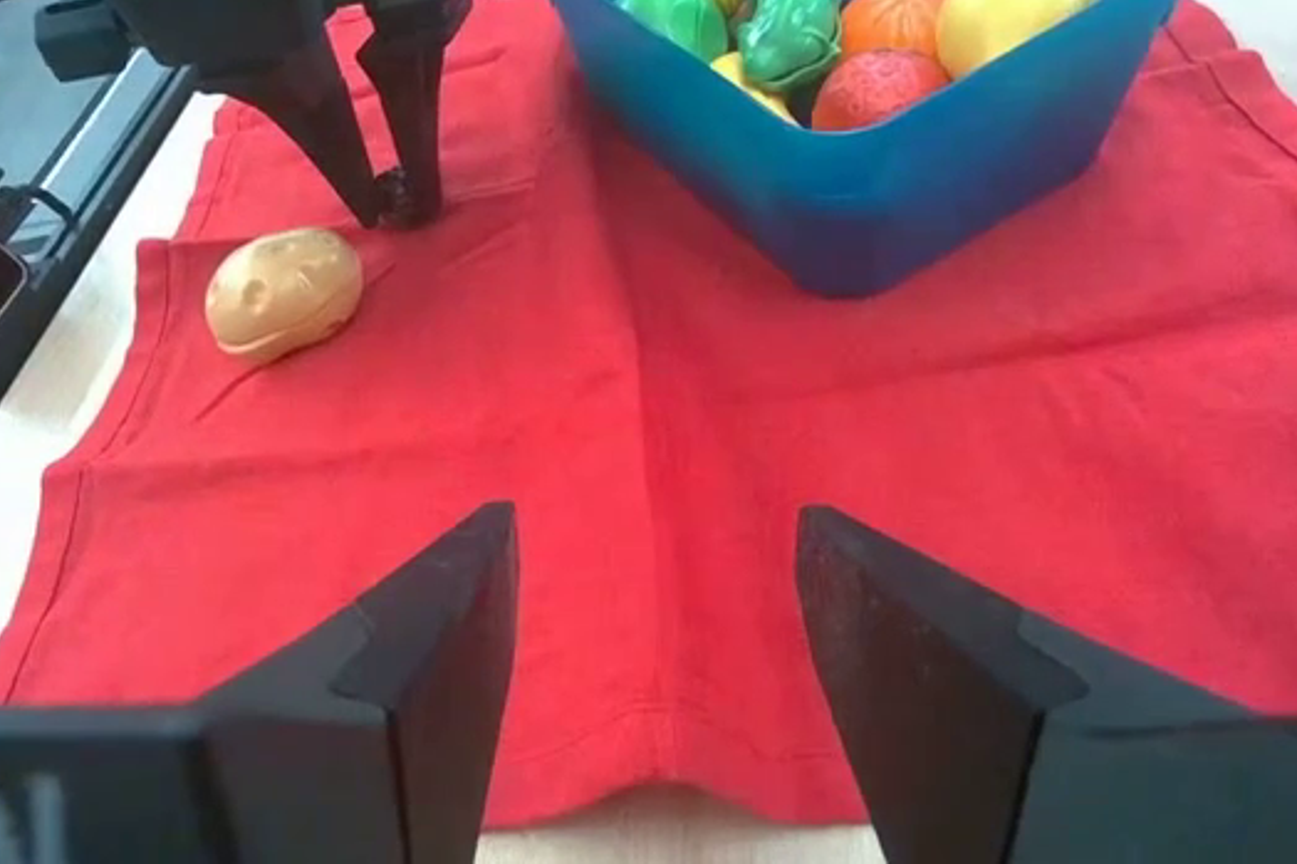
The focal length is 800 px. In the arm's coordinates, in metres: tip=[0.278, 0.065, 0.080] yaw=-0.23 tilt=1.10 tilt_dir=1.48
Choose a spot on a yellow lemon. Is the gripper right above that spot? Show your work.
Yellow lemon: pixel (1003, 8)
Spot straight below the gripper: (741, 754)
Gap right in the image ≈ 0.103 m
Gap up in the image ≈ 0.178 m
Image right, in the arm's axes = (cos(yaw), sin(yaw)) = (cos(-0.23), sin(-0.23)) = (0.974, -0.228)
Image up, in the arm's axes = (-sin(yaw), cos(yaw)) = (0.228, 0.974)
Move = gap right × image right + gap up × image up = 0.103 × (0.974, -0.228) + 0.178 × (0.228, 0.974) = (0.141, 0.150) m
Goal = tip + move = (0.278, 0.065) + (0.141, 0.150) = (0.419, 0.215) m
Distance to move = √(0.141² + 0.150²) = 0.206 m
Lined up (within 0.02 m)? 0.206 ≥ 0.02, so no
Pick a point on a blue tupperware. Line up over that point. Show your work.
Blue tupperware: pixel (855, 204)
Spot straight below the gripper: (741, 754)
Gap right in the image ≈ 0.049 m
Gap up in the image ≈ 0.122 m
Image right, in the arm's axes = (cos(yaw), sin(yaw)) = (cos(-0.23), sin(-0.23)) = (0.974, -0.228)
Image up, in the arm's axes = (-sin(yaw), cos(yaw)) = (0.228, 0.974)
Move = gap right × image right + gap up × image up = 0.049 × (0.974, -0.228) + 0.122 × (0.228, 0.974) = (0.076, 0.108) m
Goal = tip + move = (0.278, 0.065) + (0.076, 0.108) = (0.354, 0.173) m
Distance to move = √(0.076² + 0.108²) = 0.132 m
Lined up already (within 0.02 m)? 0.132 ≥ 0.02, so no
